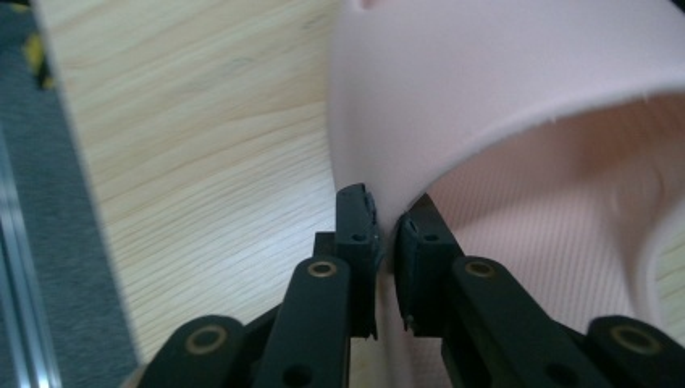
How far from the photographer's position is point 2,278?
830mm

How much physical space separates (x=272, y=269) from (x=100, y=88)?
0.13 meters

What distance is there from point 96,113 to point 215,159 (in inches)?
2.73

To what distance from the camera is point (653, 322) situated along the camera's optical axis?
116 mm

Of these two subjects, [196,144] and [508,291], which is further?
[196,144]

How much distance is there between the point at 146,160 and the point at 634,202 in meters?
0.20

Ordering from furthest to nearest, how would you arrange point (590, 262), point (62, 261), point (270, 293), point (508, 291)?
1. point (62, 261)
2. point (270, 293)
3. point (590, 262)
4. point (508, 291)

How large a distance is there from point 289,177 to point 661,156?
136 millimetres

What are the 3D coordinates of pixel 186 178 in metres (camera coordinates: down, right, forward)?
(-0.007, -0.072, 0.161)

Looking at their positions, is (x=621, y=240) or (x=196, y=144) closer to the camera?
(x=621, y=240)

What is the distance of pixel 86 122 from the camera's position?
0.566ft

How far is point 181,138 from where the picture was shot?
0.17 m

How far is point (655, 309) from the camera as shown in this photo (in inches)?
4.63

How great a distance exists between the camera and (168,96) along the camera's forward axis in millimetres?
171

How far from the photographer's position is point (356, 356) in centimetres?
12.7

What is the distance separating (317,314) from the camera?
0.06 meters

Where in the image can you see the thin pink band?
(453,97)

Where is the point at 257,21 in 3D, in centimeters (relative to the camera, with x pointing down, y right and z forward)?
(-8.7, -4.3, 17.6)
